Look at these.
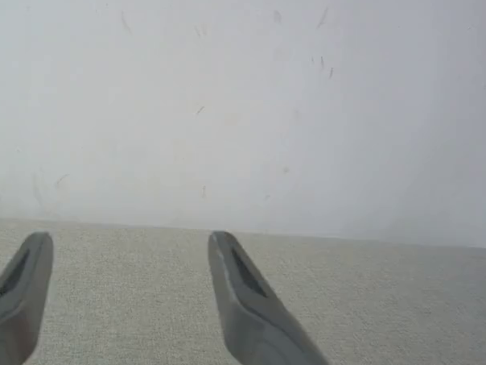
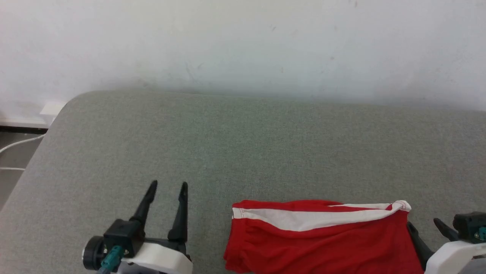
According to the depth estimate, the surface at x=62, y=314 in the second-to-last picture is 281 mm from the camera.
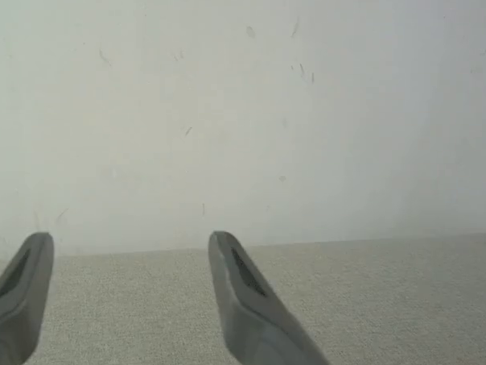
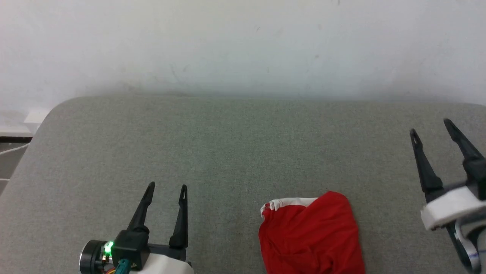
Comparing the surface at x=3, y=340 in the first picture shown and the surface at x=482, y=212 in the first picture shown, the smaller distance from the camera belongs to the surface at x=3, y=340 in the first picture shown.
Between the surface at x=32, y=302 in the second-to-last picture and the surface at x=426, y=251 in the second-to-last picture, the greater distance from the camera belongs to the surface at x=426, y=251 in the second-to-last picture.
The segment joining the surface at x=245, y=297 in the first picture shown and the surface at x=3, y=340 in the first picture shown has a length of 49 mm.
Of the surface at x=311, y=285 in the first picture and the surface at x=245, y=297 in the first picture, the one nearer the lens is the surface at x=245, y=297 in the first picture.
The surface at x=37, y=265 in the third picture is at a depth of 81 mm.
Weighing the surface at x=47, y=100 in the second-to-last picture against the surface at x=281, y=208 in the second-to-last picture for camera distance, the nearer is the surface at x=47, y=100 in the second-to-last picture.
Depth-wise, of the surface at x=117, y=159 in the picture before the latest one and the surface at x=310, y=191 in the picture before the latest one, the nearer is the surface at x=117, y=159 in the picture before the latest one.
